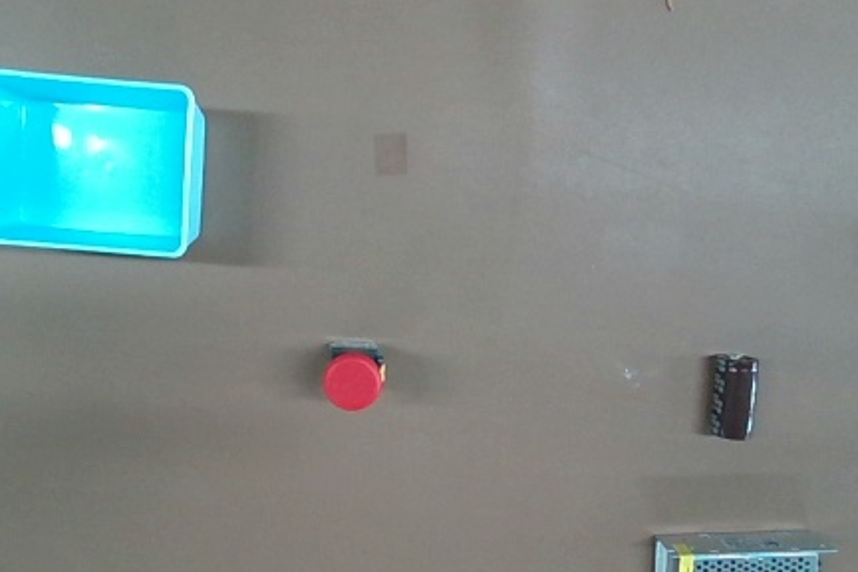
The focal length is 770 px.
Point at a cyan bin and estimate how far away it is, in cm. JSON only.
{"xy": [78, 161], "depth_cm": 55.9}
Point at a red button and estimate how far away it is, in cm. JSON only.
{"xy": [352, 378], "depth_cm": 51.9}
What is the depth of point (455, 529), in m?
0.610
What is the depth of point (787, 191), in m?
0.583
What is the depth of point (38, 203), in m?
0.562
